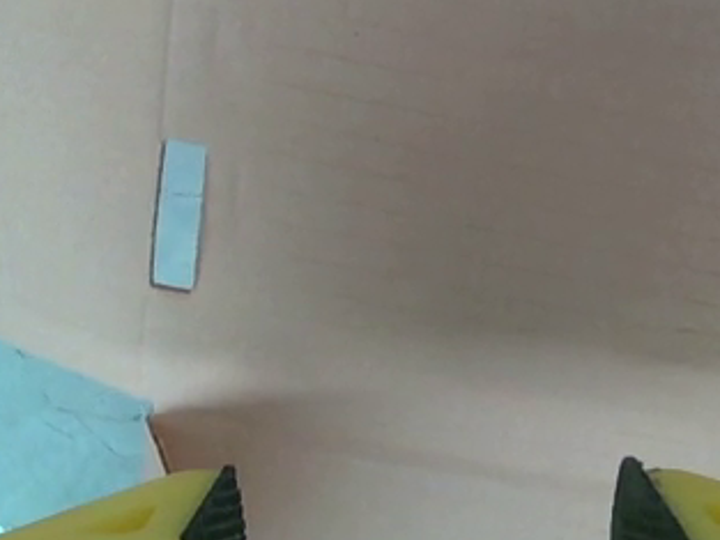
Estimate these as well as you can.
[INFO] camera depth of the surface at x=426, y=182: 10.7 cm
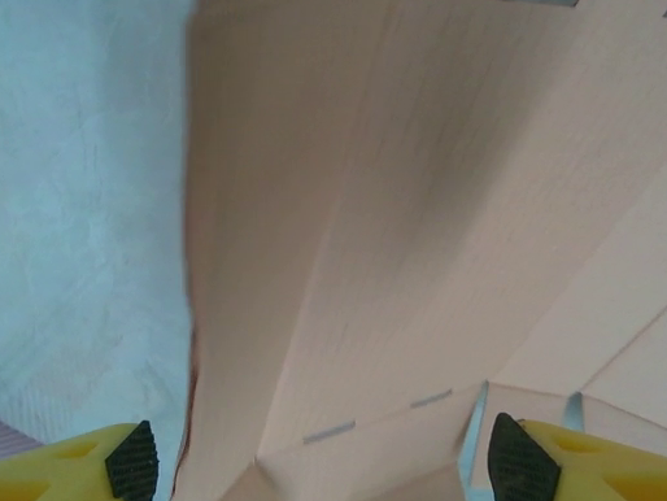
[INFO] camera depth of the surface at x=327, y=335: 15.9 cm
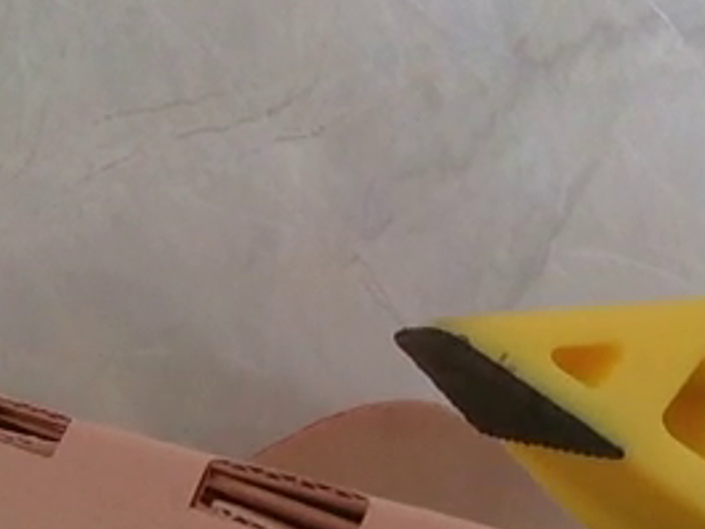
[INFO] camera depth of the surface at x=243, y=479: 9.5 cm
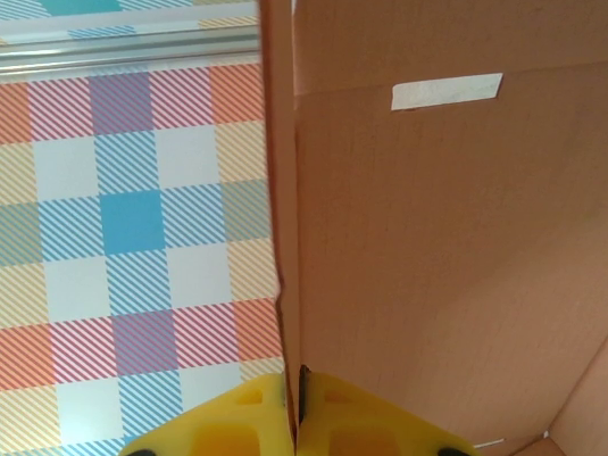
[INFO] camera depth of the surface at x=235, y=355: 64.7 cm
